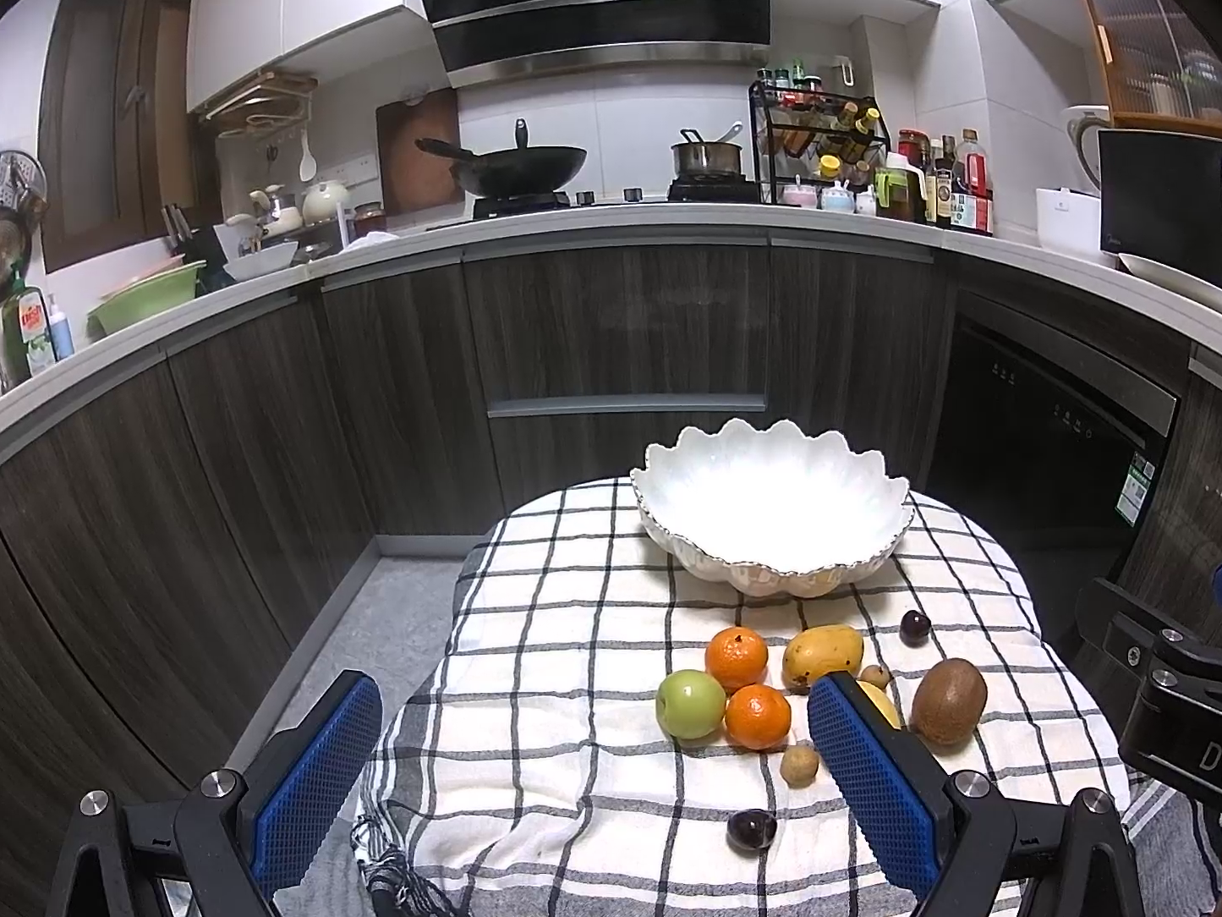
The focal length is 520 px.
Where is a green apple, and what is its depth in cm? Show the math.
Location: (692, 701)
Edge pixels: (655, 704), (725, 704)
Span in pixels = 725 - 655 = 70 px
True span ≈ 4.6 cm
Distance from the camera = focal length × true span / span in pixels = 520 × 4.6 / 70 = 34.2 cm
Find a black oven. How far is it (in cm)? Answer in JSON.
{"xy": [1034, 469], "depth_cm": 61.2}
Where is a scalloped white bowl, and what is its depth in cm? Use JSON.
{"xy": [762, 511], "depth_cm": 56.2}
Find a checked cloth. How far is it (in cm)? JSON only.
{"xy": [527, 778], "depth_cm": 31.7}
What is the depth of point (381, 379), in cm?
107.2
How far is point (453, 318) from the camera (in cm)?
98.4
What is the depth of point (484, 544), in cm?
56.2
